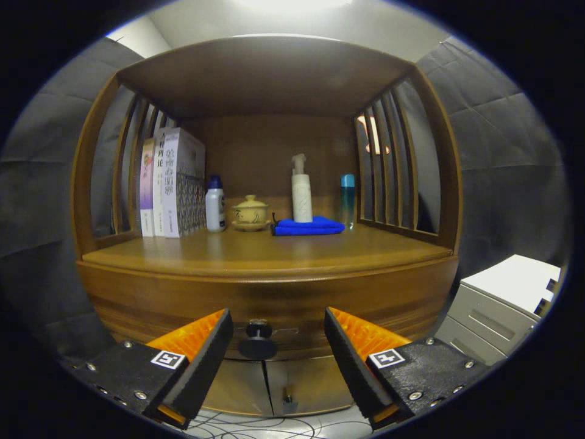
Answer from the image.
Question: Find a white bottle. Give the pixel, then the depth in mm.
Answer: (214, 205), 392 millimetres

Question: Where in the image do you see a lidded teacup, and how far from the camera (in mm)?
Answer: (250, 213), 405 millimetres

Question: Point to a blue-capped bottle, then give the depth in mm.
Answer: (348, 200), 462 millimetres

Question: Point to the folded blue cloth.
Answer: (309, 227)

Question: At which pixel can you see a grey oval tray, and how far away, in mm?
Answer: no grey oval tray in view

